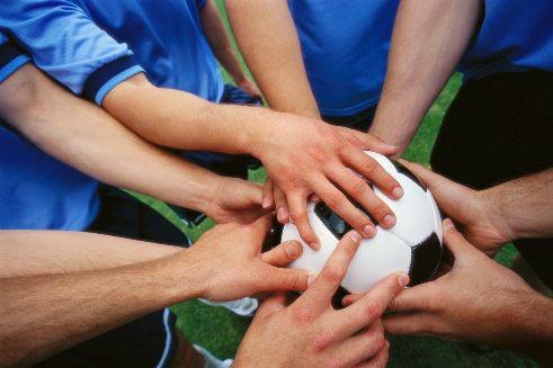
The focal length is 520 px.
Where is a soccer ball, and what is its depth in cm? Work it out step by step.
Location: (386, 243)
Endpoints: (274, 241), (440, 223)
Apparent span = sqrt((440 - 274)**2 + (241 - 223)**2) = 167 px
True span ~ 21.5 cm
Distance = focal length * true span / apparent span = 520 * 21.5 / 167 = 66.9 cm
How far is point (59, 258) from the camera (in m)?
0.72
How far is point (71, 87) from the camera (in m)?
0.76
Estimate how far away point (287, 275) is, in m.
0.65
